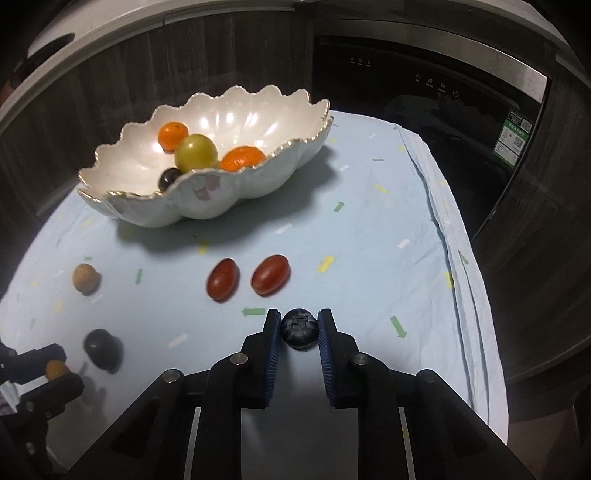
How wide do my fingers need to spread to hold the dark fruit at pixel <298, 329>, in cm? Tell me briefly.
Answer: Around 2.0 centimeters, I'd say.
Out of the green fruit at pixel <195, 152> and the scalloped white bowl, which is closer in? Answer in a sentence.
Answer: It looks like the green fruit is nearer.
At what distance from the camera does the dark fruit at pixel <298, 329> appear, in cm? Tell me briefly.
Answer: Around 11.7 centimeters.
